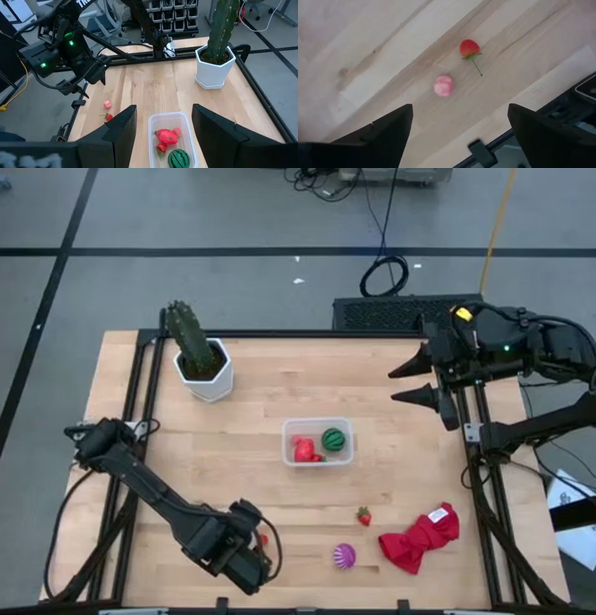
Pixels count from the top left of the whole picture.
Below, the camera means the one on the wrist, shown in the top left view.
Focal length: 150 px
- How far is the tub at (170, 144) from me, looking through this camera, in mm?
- 468 mm.
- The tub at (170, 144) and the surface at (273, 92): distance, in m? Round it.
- 1.64 m.
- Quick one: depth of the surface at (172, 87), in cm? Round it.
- 66 cm.
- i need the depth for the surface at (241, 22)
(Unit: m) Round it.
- 2.57 m.
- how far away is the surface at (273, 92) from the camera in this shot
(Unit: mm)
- 1555 mm.
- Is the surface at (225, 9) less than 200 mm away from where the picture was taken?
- No.
